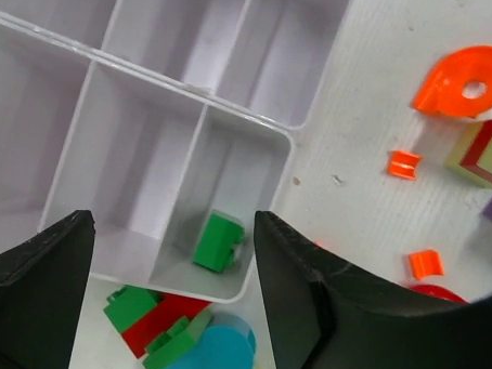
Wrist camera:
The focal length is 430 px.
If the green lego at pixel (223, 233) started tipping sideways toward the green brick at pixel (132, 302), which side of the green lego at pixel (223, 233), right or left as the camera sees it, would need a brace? Left.
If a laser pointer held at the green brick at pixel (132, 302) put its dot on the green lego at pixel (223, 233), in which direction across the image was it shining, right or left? Right.
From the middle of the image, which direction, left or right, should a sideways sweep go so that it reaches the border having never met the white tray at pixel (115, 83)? Right.
